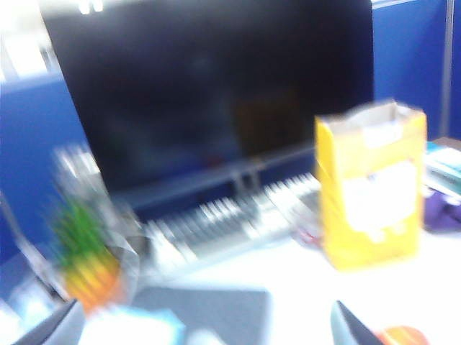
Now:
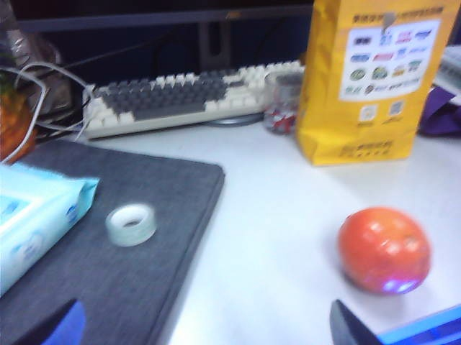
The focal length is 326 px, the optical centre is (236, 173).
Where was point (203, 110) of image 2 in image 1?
[249, 239]
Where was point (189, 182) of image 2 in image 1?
[250, 313]
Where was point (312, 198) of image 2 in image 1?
hidden
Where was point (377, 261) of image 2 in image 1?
out of view
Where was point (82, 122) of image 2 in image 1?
[158, 267]
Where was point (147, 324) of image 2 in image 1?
out of view
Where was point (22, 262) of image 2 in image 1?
out of view
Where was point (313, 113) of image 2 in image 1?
[335, 239]
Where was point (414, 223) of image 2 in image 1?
[423, 335]
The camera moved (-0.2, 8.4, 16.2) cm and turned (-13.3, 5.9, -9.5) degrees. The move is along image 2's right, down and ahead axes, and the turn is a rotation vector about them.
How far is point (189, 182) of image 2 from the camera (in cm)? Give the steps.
Same point in image 1: (250, 313)
Lens distortion: small
Without the rotation = (250, 313) rotated by (13.3, -5.9, 9.5) degrees = (201, 228)
Disparity in y = 228 - 182 = 46 px
Pixels from centre = 228 - 173 = 55 px
Depth = (focal length * move down - pixels from centre * move ahead) / disparity = (326 * 8.4 - 55 * 16.2) / 46 = (2738.4 - 891) / 46 = 1847.4 / 46 = 40.2 cm
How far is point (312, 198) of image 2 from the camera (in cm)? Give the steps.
Same point in image 1: hidden, so can't triangulate
Estimated depth ~ 41.8 cm
